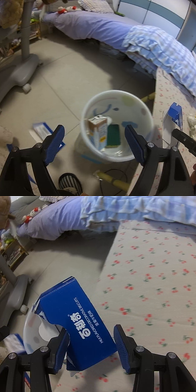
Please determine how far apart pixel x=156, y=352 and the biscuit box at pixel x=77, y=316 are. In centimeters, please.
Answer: ~13.4 centimeters
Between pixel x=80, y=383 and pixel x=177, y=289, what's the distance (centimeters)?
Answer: ~25.0 centimeters
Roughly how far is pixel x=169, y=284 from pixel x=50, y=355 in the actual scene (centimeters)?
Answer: ~21.7 centimeters
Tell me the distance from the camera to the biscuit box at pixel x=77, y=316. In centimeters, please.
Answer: ~11.2 centimeters
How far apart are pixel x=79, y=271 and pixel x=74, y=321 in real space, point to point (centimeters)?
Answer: ~67.5 centimeters
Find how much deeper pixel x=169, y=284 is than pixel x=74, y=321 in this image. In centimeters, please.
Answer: ~6.2 centimeters
